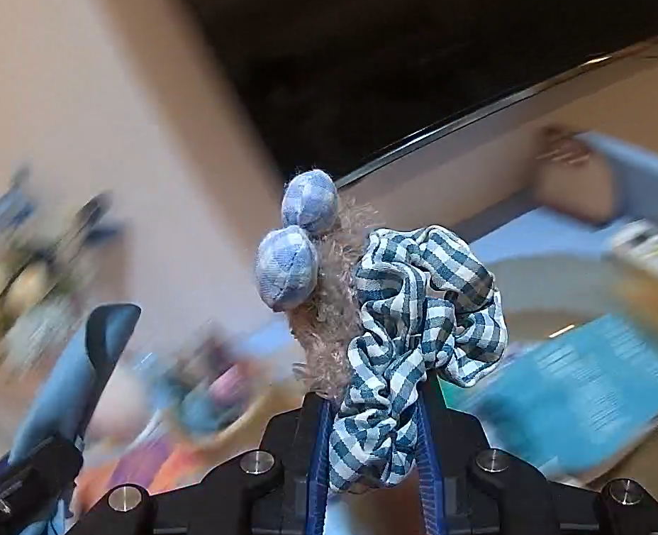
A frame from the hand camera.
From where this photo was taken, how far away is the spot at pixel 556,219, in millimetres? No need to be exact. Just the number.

470

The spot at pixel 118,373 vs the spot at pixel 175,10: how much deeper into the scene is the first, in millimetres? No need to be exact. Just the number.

106

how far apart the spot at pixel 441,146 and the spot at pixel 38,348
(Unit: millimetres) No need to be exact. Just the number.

537

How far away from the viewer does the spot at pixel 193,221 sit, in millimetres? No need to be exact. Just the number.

512

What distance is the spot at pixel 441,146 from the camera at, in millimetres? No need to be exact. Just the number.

515

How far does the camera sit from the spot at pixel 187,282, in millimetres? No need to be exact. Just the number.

546

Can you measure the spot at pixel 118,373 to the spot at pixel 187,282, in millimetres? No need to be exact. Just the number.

152

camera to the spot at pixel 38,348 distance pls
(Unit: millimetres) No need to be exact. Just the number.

409

